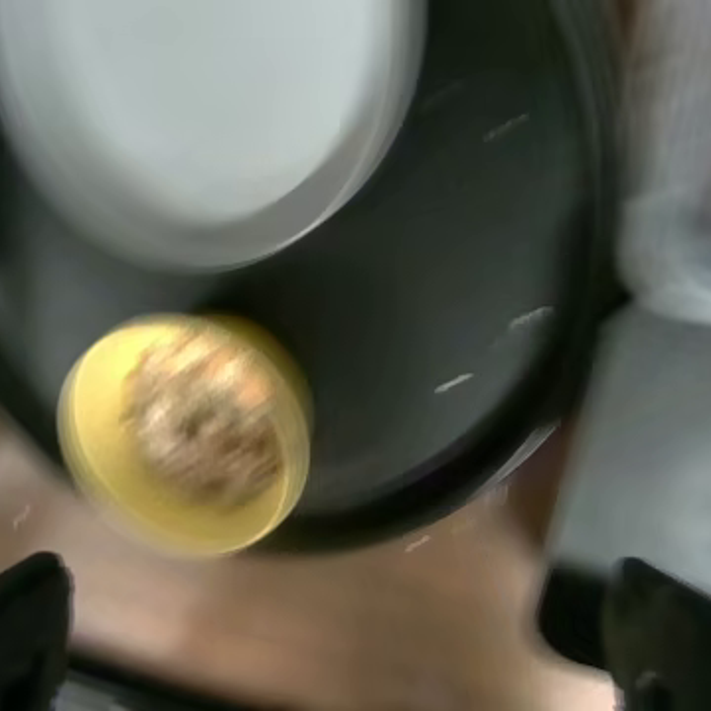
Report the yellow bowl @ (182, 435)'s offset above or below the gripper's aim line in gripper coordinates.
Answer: It's 105 millimeters down in the gripper's frame.
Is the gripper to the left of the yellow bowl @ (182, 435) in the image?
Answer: no
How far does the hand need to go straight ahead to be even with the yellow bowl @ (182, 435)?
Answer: Looks like 211 millimeters.
